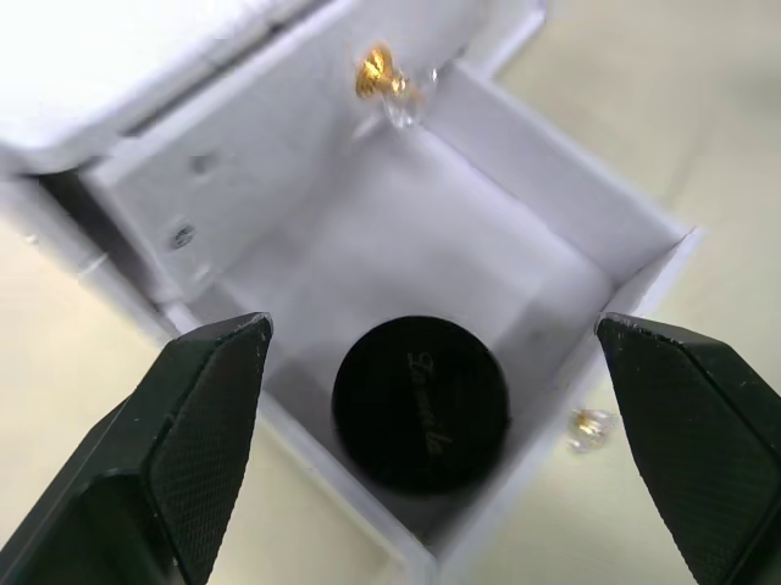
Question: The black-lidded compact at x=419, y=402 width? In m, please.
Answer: 0.050 meters

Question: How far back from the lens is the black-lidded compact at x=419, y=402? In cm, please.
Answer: 13.2 centimeters

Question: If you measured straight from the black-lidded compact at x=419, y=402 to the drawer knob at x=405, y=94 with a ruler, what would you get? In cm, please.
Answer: 9.2 centimeters

